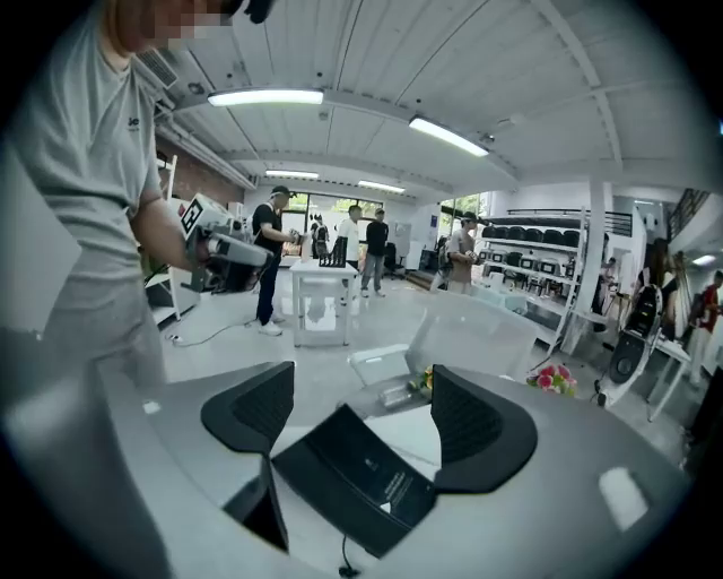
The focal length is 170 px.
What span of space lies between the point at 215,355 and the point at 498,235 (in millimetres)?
4344

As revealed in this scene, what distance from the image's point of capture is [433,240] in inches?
215.39

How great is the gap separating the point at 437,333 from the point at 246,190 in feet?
19.491

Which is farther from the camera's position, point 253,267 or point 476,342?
point 476,342

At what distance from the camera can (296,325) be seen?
5.130 feet

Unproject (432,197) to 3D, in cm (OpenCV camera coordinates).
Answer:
(214.7, -260.9, 468.1)

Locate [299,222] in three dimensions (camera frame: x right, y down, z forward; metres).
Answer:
(-1.834, -1.798, 4.749)

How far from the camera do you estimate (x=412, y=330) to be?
7.223 ft

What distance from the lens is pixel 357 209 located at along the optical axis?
2666 millimetres

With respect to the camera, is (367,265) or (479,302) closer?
(479,302)

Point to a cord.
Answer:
(345, 559)

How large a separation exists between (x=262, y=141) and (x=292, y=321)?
340.5 cm

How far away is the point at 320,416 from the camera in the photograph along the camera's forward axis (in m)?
0.934

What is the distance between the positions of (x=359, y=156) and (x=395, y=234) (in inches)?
106.97

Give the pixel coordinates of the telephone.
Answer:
(362, 481)

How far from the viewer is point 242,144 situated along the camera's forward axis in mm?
2413

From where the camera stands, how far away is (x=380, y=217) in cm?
316.1

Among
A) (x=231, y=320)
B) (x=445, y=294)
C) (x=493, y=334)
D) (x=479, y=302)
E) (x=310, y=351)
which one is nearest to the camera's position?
(x=493, y=334)

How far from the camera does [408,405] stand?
575mm
